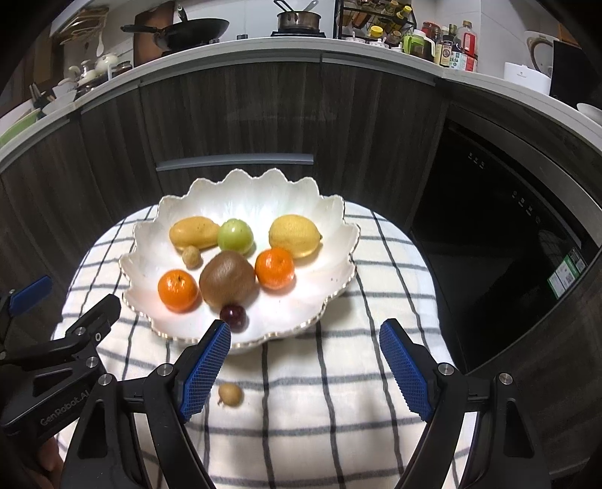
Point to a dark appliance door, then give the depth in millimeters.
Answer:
(500, 233), 379 millimeters

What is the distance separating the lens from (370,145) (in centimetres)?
66.8

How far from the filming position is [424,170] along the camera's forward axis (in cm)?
71.3

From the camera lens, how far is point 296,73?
1.660 ft

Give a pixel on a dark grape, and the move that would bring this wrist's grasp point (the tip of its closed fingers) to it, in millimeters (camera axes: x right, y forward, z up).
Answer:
[233, 317], offset (-72, 90, -22)

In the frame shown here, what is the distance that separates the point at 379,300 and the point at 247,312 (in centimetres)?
15.8

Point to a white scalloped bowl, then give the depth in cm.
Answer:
(331,226), 29.7 cm

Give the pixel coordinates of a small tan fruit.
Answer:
(230, 394)

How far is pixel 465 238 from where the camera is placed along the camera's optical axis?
52.1cm

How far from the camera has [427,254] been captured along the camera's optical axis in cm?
74.2

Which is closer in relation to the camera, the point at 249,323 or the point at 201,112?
the point at 249,323

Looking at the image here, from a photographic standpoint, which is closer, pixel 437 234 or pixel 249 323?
pixel 249 323

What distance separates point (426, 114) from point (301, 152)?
440 millimetres

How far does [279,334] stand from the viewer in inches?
6.98

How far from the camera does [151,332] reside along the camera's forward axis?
0.737 feet

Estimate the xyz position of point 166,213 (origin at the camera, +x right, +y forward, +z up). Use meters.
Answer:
(-0.203, 0.295, 0.067)

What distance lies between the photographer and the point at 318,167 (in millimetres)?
735

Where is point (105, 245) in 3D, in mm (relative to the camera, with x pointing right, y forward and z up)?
(-377, 319, 25)

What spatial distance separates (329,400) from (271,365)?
0.222 feet

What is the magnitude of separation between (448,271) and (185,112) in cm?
96.7
